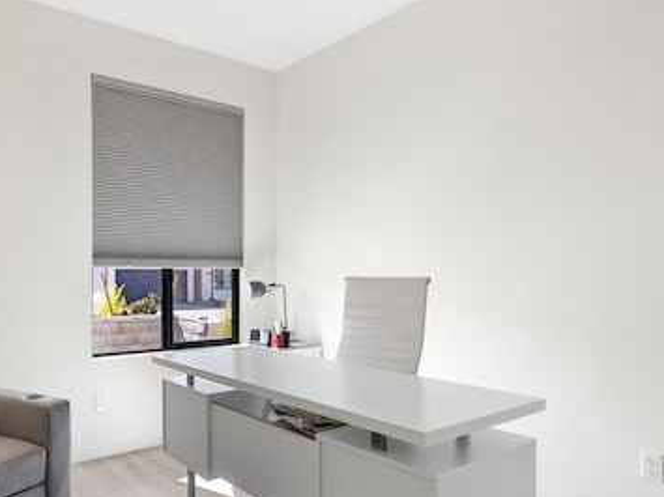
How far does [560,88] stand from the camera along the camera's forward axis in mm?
3018

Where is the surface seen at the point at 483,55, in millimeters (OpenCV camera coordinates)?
(792, -1048, 3320)

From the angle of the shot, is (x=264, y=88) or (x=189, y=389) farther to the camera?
(x=264, y=88)

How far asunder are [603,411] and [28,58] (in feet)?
12.1

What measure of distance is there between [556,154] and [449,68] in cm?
86

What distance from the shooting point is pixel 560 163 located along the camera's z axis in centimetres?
299

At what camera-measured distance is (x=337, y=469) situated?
1.64 metres

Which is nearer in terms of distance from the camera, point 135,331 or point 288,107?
point 135,331

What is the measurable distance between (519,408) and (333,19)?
2.94 meters

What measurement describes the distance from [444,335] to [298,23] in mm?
2258

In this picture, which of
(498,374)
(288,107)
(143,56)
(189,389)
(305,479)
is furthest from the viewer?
(288,107)

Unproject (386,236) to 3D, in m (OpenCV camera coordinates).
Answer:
(0.33, -0.07, 3.70)

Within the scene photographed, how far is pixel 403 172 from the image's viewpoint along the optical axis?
12.0 ft

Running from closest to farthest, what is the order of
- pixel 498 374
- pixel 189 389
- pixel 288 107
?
pixel 189 389 → pixel 498 374 → pixel 288 107

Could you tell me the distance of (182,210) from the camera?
153 inches

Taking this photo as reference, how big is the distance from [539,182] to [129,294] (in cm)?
264

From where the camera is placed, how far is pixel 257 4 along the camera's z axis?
3.49m

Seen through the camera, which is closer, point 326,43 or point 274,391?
point 274,391

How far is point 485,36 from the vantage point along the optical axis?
332 cm

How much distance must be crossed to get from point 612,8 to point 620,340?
152 cm

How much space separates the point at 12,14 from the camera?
3.09 metres

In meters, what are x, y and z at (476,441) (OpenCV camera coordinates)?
(0.43, 0.60, 1.70)

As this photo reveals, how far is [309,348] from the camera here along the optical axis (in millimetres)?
3990
